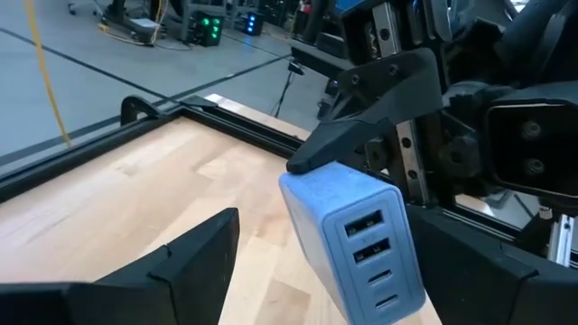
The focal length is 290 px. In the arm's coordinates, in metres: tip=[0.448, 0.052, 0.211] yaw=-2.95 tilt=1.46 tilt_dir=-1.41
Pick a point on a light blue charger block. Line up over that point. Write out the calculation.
Light blue charger block: at (357, 239)
Spot straight below the gripper: (318, 216)
Error right in the image ≈ 0.006 m
Error up in the image ≈ -0.024 m
Image right, in the arm's axes = (cos(yaw), sin(yaw)) = (cos(-2.95), sin(-2.95)) = (-0.982, -0.190)
Image up, in the arm's axes = (-sin(yaw), cos(yaw)) = (0.190, -0.982)
Move = error right × image right + error up × image up = 0.006 × (-0.982, -0.190) + (-0.024) × (0.190, -0.982) = (-0.010, 0.022) m
Target = tip + move = (0.448, 0.052) + (-0.010, 0.022) = (0.438, 0.074) m
Length of the move = √((-0.010)² + 0.022²) = 0.024 m
Already lined up (within 0.02 m)? 0.024 ≥ 0.02, so no
